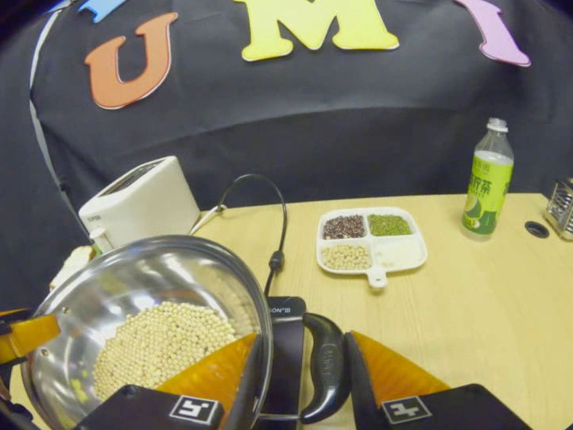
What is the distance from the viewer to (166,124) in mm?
553

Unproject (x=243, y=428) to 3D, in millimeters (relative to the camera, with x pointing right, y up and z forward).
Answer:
(-17, -81, 56)

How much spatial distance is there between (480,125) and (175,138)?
755 mm

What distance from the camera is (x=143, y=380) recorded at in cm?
14.8

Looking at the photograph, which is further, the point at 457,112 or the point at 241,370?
the point at 457,112

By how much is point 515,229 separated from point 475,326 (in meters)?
0.256

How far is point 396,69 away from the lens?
17.44 inches

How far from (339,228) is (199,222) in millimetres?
269

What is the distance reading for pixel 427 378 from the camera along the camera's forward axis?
72 mm

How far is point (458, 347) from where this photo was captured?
7.21 inches

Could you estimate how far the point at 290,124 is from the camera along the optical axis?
540 mm

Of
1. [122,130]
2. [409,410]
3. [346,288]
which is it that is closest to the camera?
[409,410]

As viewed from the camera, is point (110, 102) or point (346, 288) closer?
point (346, 288)

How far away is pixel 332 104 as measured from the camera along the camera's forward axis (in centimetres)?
50.7

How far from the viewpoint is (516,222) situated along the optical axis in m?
0.328

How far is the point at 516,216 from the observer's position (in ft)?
1.127

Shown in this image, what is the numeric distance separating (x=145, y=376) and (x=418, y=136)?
66.5 cm

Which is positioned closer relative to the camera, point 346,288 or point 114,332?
point 114,332

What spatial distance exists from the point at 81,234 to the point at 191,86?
0.619m

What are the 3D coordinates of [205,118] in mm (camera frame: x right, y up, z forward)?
(-194, 263, 548)

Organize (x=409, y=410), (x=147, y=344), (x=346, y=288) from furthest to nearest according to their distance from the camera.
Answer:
(x=346, y=288) → (x=147, y=344) → (x=409, y=410)

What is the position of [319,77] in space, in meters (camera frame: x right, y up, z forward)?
(0.066, 0.348, 0.485)

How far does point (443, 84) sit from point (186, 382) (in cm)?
68.2
